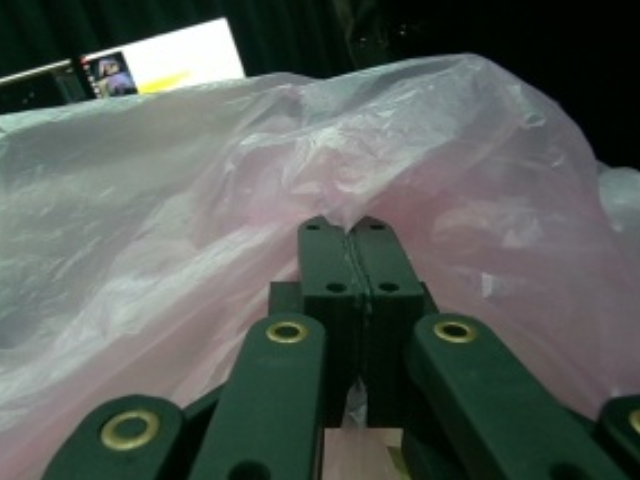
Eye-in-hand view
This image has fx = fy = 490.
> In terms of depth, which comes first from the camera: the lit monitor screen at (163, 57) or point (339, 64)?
lit monitor screen at (163, 57)
